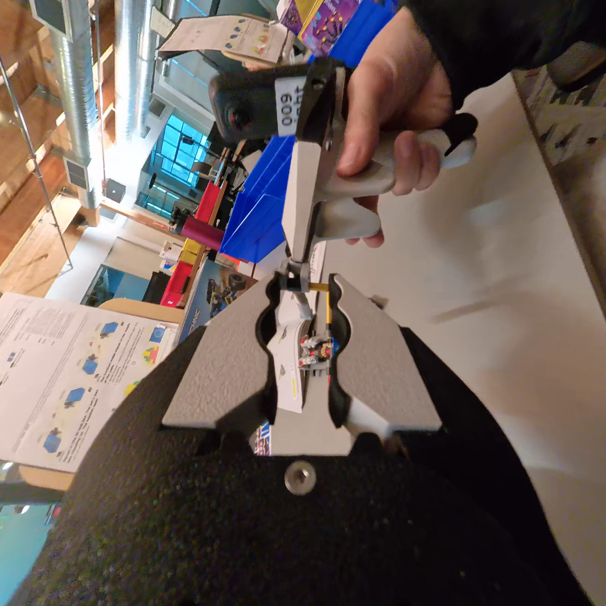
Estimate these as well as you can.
For this image, determine the depth of the yellow axle stub located at column 319, row 287.

Approximately 13.8 cm.

Roughly how much farther back than the instruction booklet located at column 288, row 360 is the printed sheet located at column 59, row 377?

Approximately 12.8 cm.

does the spot at pixel column 60, row 39 exceed 200 cm in distance from the camera
Answer yes or no.

Yes

Distance of the spot at pixel column 7, row 533 from the lens?

The depth is 367.7 cm.

What distance separates the spot at pixel column 65, row 38 from the camera?

Estimated at 278.9 cm.

Give the depth of the spot at pixel column 353, row 30 relative to the camera.

The spot at pixel column 353, row 30 sits about 48.4 cm away.

